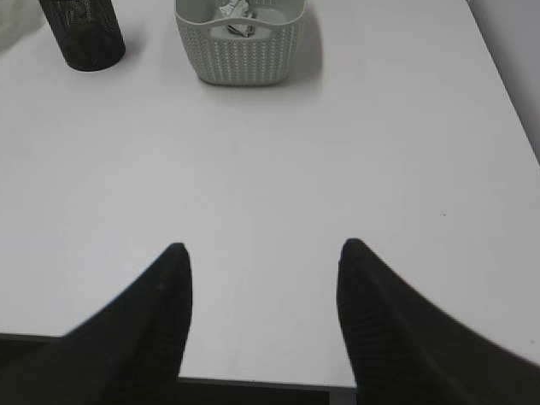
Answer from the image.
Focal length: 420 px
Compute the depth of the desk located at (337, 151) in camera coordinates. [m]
0.447 metres
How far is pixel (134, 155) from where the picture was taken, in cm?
44.4 centimetres
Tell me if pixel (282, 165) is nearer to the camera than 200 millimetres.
No
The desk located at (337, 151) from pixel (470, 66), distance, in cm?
22.9 centimetres
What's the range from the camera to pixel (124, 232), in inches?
15.4 inches
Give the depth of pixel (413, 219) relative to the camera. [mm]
399 millimetres
